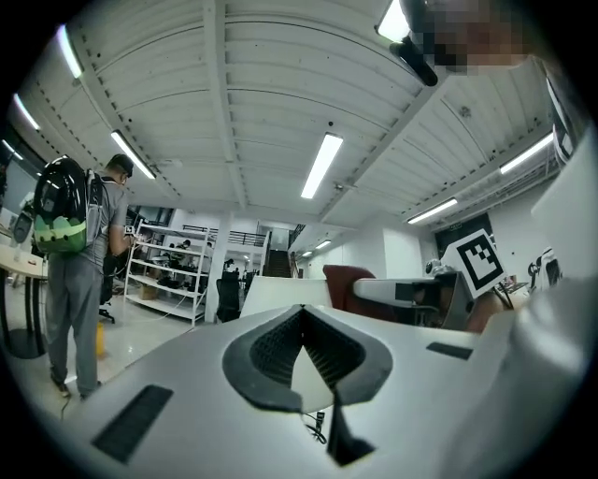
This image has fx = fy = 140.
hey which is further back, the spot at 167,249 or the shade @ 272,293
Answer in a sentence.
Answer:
The spot at 167,249 is the farther one.
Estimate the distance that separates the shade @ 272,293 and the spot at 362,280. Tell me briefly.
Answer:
~12.7 centimeters
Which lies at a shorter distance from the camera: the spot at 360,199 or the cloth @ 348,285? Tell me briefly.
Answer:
The cloth @ 348,285, it seems.
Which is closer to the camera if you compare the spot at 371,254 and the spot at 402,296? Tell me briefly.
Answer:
the spot at 402,296
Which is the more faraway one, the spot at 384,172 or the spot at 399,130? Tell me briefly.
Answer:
Probably the spot at 384,172.
